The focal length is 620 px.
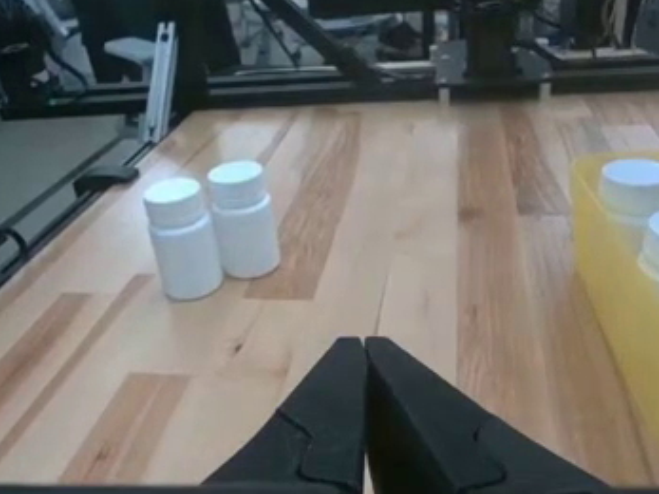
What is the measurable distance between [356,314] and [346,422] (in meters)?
0.296

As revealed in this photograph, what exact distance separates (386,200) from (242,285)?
0.152 metres

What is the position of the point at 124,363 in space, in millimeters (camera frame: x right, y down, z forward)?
(-117, 67, 346)

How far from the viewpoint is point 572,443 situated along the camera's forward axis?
0.892 ft

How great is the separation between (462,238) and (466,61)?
34.6 cm

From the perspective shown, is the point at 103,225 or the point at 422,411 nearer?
the point at 422,411

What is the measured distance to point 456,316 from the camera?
0.357 m

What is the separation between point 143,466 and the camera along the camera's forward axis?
280 millimetres

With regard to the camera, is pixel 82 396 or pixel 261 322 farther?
pixel 261 322

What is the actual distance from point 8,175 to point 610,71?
280.3cm

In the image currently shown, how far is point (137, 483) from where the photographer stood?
271 mm

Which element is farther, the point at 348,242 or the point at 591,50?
the point at 591,50

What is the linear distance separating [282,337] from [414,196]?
0.197 metres

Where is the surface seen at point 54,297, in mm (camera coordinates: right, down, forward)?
(-189, 35, 414)

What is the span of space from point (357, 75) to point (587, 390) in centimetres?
51.7

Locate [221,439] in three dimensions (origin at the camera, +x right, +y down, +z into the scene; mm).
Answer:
(-52, 92, 291)

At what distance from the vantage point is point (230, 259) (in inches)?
15.93

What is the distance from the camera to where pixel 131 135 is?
27.91 inches

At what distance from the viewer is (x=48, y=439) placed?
0.298 meters

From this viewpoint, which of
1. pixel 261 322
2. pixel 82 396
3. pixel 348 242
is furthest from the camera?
pixel 348 242

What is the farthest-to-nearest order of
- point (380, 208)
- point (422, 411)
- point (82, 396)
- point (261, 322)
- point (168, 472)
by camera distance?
point (380, 208) → point (261, 322) → point (82, 396) → point (168, 472) → point (422, 411)

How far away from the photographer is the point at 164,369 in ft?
1.110

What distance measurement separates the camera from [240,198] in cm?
38.4
